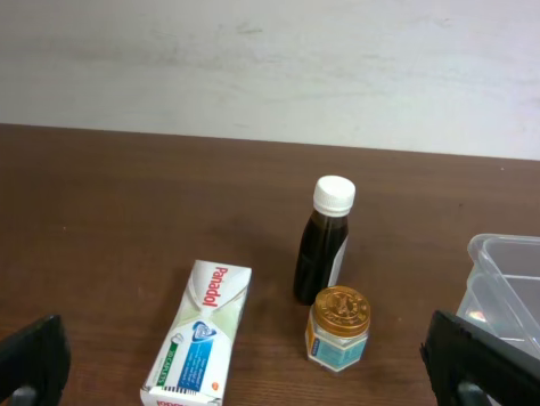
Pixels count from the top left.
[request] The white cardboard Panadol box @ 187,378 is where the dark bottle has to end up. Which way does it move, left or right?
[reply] Left
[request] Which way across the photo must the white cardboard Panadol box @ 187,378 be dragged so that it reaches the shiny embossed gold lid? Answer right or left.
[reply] Right
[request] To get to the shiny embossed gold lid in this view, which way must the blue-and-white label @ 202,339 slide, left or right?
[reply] Right
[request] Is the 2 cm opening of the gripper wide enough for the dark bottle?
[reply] No
